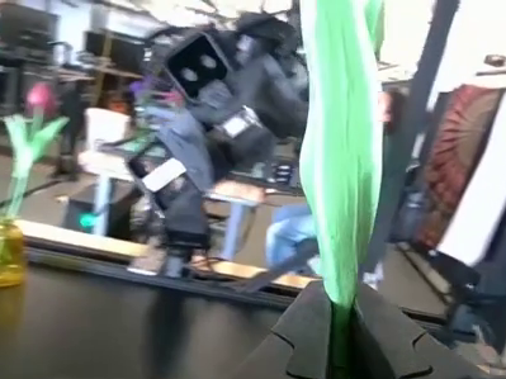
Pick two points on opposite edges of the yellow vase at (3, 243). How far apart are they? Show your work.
True span ≈ 10.9 cm
Opposite edges: (3, 219), (3, 287)
Span in the image = 287 − 219 = 68 px
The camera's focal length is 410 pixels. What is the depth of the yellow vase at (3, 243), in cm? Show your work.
Distance = focal length × true span ÷ span in the image = 410 × 10.9 ÷ 68 = 65.7 cm
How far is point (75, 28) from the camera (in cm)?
470.0
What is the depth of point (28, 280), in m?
0.693
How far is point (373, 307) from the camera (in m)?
0.086
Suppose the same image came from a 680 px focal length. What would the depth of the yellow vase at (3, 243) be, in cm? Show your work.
Distance = focal length × true span ÷ span in the image = 680 × 10.9 ÷ 68 = 109.0 cm
